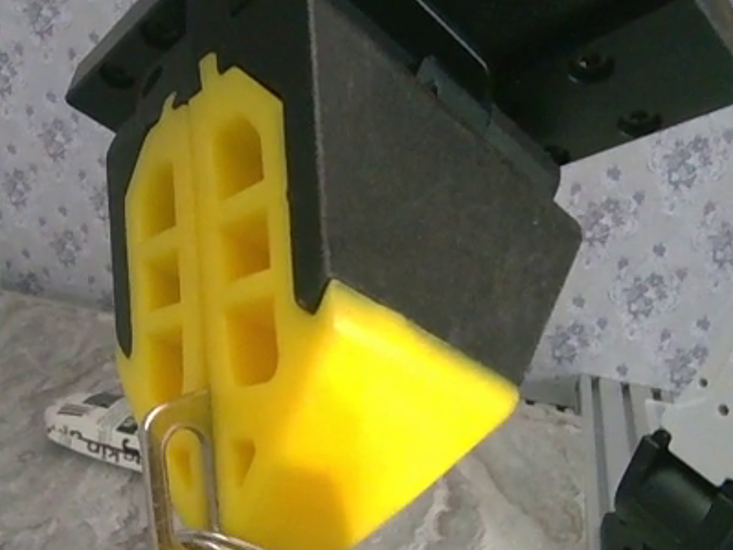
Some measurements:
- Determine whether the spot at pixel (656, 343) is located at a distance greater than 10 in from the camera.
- yes
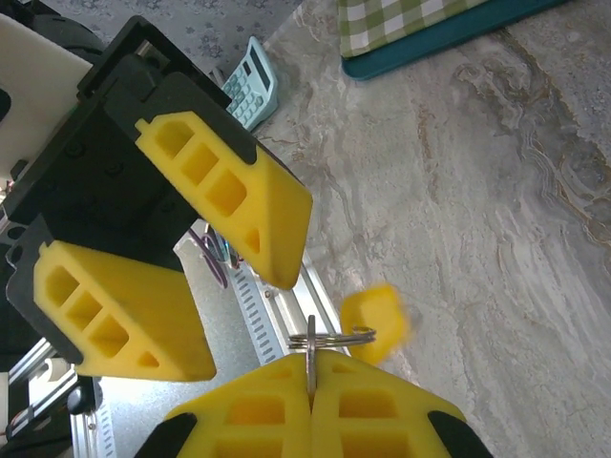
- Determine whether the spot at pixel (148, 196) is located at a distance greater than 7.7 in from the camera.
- no
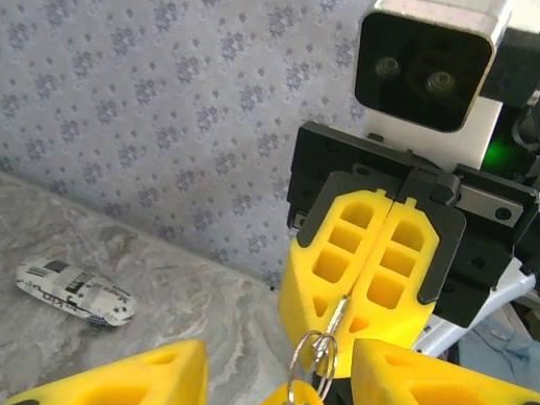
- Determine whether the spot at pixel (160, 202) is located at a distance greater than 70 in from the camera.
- no
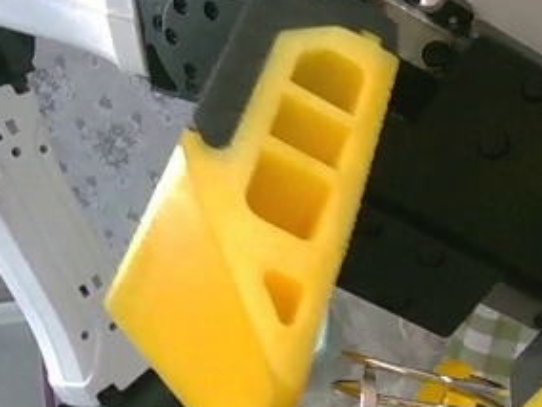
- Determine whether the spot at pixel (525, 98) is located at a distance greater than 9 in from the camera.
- no
